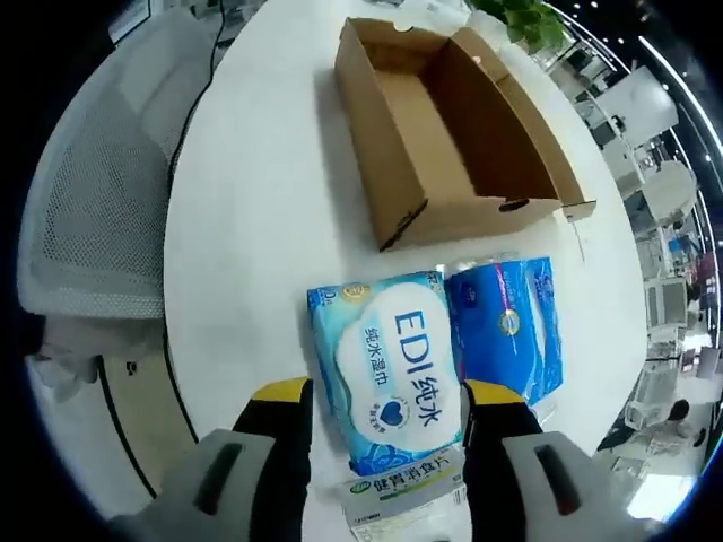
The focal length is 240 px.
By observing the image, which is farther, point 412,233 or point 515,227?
point 515,227

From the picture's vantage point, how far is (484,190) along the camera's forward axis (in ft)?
0.795

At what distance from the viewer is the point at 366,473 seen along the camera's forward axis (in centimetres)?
12.2

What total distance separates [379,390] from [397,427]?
0.028 meters

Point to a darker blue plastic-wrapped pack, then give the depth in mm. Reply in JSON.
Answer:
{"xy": [514, 329], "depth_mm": 157}

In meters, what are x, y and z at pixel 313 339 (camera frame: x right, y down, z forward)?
(-0.051, 0.049, 0.177)

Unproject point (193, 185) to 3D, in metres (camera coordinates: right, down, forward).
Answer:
(-0.182, -0.088, 0.168)

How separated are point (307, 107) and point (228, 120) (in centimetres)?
9.5

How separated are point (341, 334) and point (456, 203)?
98 millimetres

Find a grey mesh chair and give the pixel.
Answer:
(102, 215)

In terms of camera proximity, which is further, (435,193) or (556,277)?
(556,277)

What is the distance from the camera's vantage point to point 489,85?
18.6 cm

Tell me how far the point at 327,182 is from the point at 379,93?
9.7 cm

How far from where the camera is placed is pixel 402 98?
0.251 m

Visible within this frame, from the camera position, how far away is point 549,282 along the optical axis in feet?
0.586

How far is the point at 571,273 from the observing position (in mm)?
282

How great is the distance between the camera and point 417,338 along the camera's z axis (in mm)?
137

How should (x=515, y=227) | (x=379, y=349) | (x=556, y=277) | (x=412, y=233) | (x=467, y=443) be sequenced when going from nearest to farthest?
(x=467, y=443) < (x=379, y=349) < (x=412, y=233) < (x=515, y=227) < (x=556, y=277)

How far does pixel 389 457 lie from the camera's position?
121mm
